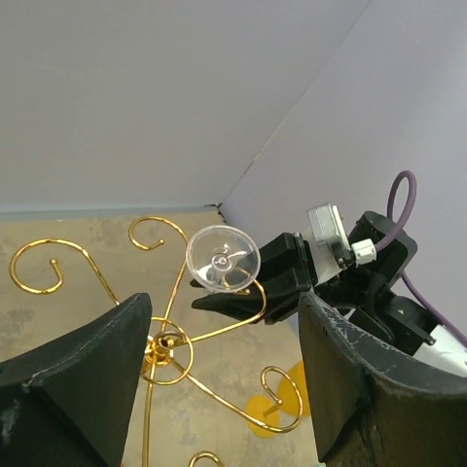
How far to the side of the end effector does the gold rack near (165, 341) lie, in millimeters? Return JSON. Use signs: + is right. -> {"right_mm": -54}
